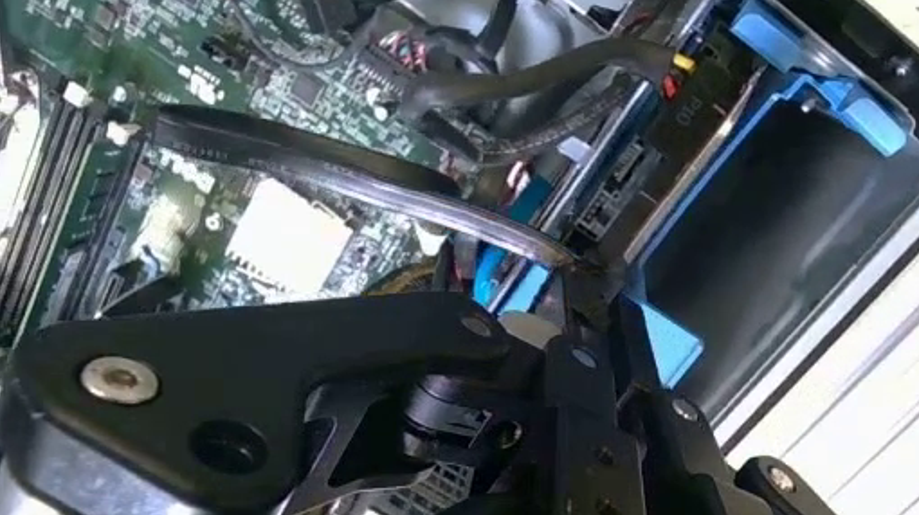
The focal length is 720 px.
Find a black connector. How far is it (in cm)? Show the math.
Location: (330, 11)
Opposite edges: (307, 17), (354, 3)
Apparent size = sqrt((354 - 307)^2 + (17 - 3)^2) = 49 px
Actual size ≈ 1.8 cm
Depth = focal length * actual size / apparent size = 720 * 1.8 / 49 = 26.4 cm
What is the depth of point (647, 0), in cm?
21.1
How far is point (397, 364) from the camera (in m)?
0.093
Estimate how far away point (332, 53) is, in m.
0.296
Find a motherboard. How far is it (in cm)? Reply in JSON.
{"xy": [114, 224], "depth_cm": 32.9}
